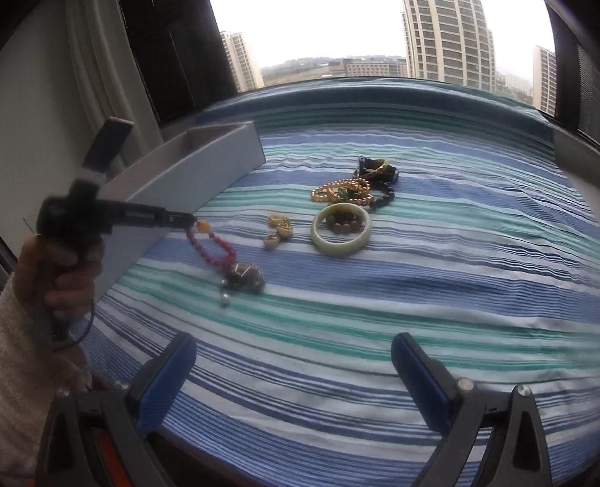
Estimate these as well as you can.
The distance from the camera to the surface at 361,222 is 0.305 metres.
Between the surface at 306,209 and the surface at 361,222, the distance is 0.091 metres.
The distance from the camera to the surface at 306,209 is 0.358 metres.
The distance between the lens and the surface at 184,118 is 0.794 metres.
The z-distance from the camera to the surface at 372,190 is 0.356 metres.
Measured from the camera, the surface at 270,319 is 0.233 metres away.
